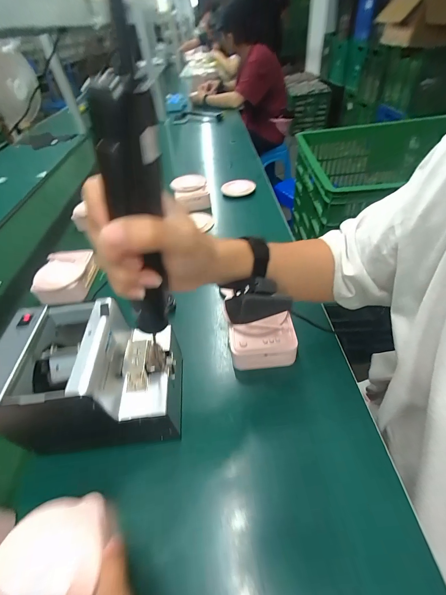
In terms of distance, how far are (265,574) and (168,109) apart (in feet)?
6.012

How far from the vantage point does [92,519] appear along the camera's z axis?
0.878ft

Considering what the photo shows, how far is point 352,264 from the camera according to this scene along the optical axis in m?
0.337

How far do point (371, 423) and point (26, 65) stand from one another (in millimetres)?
2131

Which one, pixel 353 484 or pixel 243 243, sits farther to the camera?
pixel 353 484

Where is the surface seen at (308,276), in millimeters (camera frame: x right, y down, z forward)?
(108, -26, 344)

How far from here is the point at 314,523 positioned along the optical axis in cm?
32.7

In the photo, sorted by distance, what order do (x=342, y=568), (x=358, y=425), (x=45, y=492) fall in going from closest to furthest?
(x=342, y=568) < (x=45, y=492) < (x=358, y=425)

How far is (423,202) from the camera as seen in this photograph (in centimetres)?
24.8

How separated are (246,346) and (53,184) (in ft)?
4.637

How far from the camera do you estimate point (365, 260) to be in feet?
1.048

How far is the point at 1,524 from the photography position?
0.284 metres

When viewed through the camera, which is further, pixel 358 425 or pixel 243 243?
pixel 358 425

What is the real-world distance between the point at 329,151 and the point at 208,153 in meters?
0.736

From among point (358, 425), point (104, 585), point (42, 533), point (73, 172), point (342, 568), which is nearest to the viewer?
point (104, 585)

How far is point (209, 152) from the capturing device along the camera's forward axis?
1.460m

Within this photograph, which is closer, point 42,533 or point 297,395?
point 42,533

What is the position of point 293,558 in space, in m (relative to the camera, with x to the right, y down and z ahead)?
(0.077, 0.286, 0.299)

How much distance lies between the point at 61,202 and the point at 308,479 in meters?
1.583

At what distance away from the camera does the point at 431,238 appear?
250mm

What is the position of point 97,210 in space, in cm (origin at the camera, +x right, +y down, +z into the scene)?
(-8.5, -5.9, 18.5)

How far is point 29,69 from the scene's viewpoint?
1.423 m

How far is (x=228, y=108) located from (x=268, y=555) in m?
1.716
